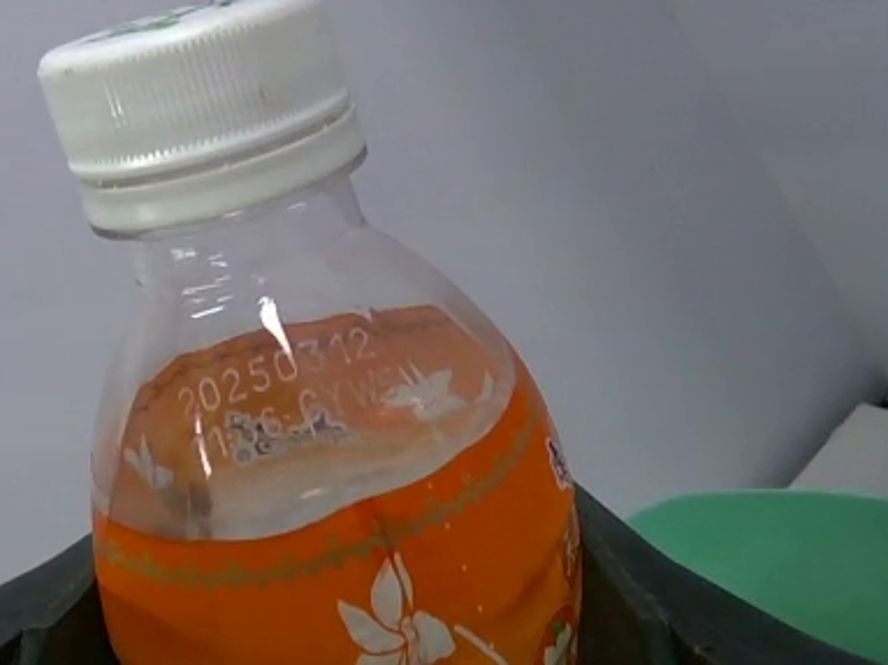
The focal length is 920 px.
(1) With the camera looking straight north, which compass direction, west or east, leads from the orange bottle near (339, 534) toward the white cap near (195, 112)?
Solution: west
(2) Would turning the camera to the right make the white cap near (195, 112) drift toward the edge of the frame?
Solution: yes
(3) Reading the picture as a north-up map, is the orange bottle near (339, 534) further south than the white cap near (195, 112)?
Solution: yes
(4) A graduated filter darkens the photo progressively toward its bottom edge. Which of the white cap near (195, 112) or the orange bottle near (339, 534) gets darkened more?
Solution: the orange bottle
